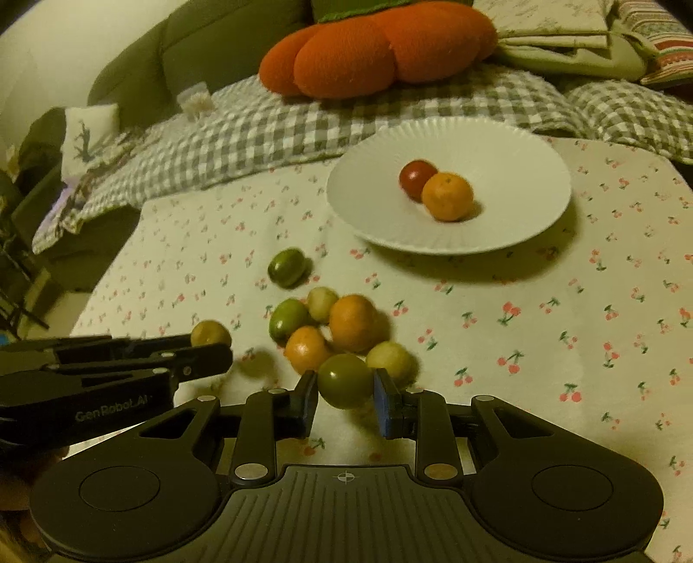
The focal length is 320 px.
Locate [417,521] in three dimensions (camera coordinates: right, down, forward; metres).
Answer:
(0.012, 0.037, 0.044)

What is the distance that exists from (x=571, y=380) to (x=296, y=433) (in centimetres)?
16.2

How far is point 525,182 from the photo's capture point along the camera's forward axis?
0.239 metres

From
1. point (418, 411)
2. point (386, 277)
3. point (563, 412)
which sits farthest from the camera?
point (386, 277)

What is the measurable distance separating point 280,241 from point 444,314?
0.176 m

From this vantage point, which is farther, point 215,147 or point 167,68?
point 167,68

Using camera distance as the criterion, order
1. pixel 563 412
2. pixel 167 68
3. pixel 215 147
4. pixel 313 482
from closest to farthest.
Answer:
pixel 313 482 → pixel 563 412 → pixel 215 147 → pixel 167 68

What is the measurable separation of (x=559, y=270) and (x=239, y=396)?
252mm

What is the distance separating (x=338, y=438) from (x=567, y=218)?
0.830ft

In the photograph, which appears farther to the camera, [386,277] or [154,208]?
[154,208]

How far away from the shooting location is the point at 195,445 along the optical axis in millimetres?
63

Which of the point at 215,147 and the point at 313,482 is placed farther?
the point at 215,147

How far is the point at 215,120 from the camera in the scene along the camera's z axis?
46.0cm

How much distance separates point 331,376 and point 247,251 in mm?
221

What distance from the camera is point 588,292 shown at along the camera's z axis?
18.3 cm

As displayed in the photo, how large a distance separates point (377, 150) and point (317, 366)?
0.231 metres

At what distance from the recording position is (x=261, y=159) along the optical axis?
401mm

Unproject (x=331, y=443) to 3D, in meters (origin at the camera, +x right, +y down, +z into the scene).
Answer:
(-0.010, 0.086, 0.180)

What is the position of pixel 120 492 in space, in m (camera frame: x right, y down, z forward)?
(-0.043, 0.036, 0.042)

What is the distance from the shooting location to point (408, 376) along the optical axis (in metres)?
0.192

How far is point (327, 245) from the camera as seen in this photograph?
28.6 cm

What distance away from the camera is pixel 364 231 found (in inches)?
8.81

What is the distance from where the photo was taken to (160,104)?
867 millimetres
